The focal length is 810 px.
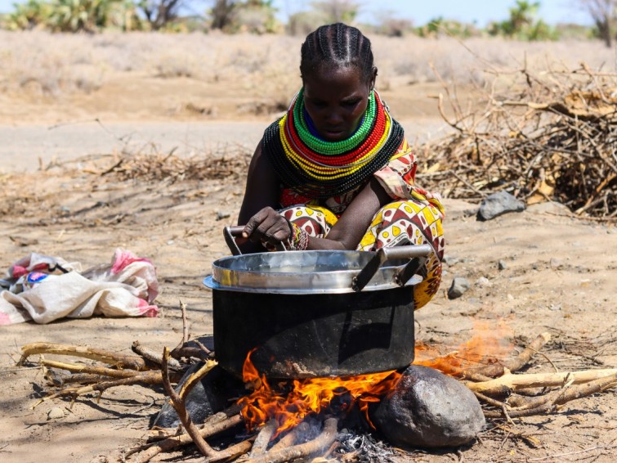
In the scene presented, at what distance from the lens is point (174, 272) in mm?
4727

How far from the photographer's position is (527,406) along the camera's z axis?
2.47m

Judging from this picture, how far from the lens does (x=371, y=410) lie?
229 cm

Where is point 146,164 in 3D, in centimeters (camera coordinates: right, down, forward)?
(-148, -62, 738)

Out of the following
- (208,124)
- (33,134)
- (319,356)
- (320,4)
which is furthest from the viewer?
(320,4)

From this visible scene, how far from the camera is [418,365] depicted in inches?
92.2

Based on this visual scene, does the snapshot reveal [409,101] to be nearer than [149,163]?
No

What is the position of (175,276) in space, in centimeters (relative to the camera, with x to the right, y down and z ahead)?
(-77, 26, 463)

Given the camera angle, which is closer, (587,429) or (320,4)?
(587,429)

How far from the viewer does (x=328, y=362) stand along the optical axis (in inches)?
82.0

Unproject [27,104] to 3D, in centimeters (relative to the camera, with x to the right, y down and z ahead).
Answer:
(-535, -242, 1527)

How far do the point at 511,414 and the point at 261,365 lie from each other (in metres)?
0.83

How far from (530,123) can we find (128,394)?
4292mm

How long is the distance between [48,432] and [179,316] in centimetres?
140

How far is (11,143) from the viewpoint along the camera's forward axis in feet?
33.1

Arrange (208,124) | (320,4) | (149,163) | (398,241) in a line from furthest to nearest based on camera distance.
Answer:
(320,4) → (208,124) → (149,163) → (398,241)

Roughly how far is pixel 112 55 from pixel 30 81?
619cm

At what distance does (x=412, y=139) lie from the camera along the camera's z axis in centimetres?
892

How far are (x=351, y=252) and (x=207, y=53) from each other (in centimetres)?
2158

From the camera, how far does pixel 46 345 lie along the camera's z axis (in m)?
2.78

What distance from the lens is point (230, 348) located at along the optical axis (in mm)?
2189

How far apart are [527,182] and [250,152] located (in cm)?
254

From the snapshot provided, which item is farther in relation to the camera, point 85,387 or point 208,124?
point 208,124
